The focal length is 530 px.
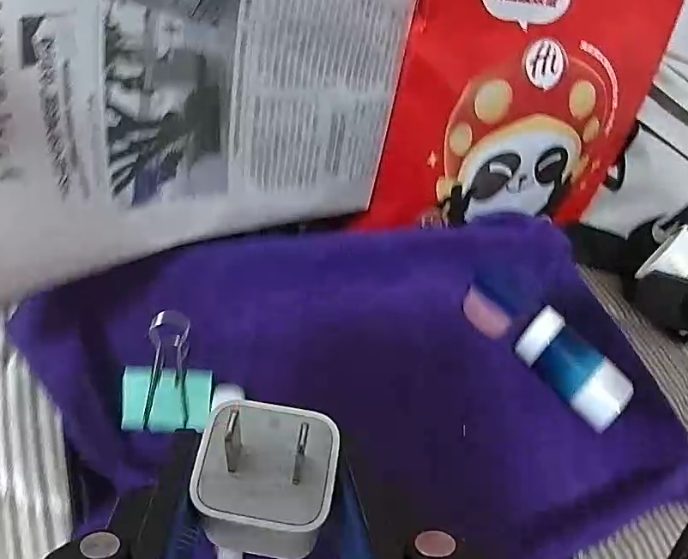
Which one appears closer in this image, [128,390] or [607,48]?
[128,390]

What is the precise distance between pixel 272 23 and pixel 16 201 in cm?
13.7

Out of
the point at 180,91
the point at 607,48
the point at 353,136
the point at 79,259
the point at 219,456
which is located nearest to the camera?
the point at 219,456

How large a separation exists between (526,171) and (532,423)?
0.173 meters

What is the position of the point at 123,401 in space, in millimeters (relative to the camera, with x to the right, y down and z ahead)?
(-102, 57, 226)

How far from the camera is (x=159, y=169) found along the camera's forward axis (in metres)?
0.232

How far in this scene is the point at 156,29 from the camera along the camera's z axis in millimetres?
198

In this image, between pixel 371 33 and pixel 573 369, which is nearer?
pixel 371 33

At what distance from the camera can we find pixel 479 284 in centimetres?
31.9

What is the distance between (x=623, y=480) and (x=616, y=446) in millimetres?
26

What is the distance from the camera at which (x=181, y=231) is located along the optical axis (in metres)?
0.251

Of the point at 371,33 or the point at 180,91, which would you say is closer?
the point at 180,91

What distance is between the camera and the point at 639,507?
225mm

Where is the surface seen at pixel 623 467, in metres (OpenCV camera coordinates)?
(0.177, 0.111, 0.278)

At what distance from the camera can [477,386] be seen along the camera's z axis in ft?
0.973

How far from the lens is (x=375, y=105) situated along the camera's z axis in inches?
10.84

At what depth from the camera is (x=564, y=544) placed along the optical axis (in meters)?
0.228

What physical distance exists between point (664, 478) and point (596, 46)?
0.270m

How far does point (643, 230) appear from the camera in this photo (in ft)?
1.370

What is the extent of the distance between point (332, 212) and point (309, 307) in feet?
0.187

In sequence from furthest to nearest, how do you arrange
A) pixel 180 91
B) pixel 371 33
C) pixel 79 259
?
pixel 371 33 > pixel 180 91 > pixel 79 259

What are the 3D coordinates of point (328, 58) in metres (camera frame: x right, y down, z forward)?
(-0.005, -0.110, 0.246)

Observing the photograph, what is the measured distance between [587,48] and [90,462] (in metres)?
0.369
